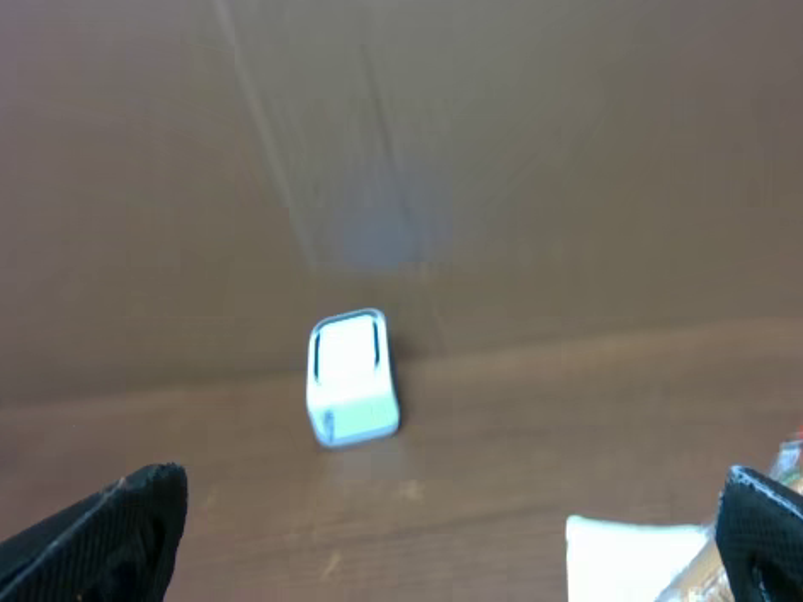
> Before the grasp: does the scanner fit within a 0.04 m grip aperture?
Nope
> Could you tell me how long the scanner is in the real world, in meters? A rough figure will do. Tell me briefly.
close to 0.15 m
> Need depth of the scanner from the camera. [meters] A rough figure will do. Tell me briefly.
I'd say 0.57 m.
